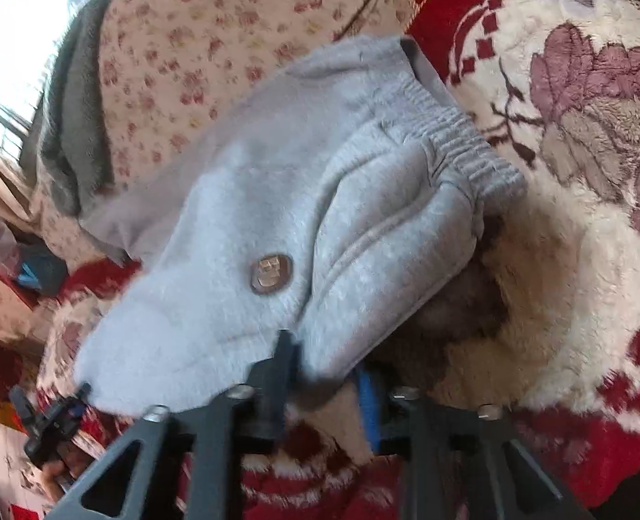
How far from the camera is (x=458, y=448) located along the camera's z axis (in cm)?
6.0

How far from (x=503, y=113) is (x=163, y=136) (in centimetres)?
54.4

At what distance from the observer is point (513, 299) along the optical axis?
0.117m

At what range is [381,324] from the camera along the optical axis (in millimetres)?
95

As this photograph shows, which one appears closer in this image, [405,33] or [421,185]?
[421,185]

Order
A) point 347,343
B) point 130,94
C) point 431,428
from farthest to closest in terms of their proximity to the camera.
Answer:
point 130,94, point 347,343, point 431,428

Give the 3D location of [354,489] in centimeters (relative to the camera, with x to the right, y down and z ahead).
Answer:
(2.0, 12.7, 11.6)

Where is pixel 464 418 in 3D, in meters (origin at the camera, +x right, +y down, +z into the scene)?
(0.042, 0.046, 0.064)

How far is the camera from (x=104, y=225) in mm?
458

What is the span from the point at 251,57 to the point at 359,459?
51.0 centimetres

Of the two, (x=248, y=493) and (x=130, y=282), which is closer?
(x=248, y=493)

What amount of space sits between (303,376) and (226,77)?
469mm

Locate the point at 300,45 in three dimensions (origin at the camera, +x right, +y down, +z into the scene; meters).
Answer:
(-0.029, -0.326, 0.333)

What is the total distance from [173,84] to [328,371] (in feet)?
1.780

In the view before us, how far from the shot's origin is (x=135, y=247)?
1.561 feet

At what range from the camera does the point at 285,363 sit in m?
0.095

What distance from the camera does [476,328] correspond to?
0.123 meters

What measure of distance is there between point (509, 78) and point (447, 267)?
211 millimetres

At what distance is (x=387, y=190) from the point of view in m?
0.111

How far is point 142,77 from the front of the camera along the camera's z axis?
37.9 centimetres

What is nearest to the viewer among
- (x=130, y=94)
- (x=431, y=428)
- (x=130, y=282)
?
(x=431, y=428)

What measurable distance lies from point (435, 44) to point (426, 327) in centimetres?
32.9
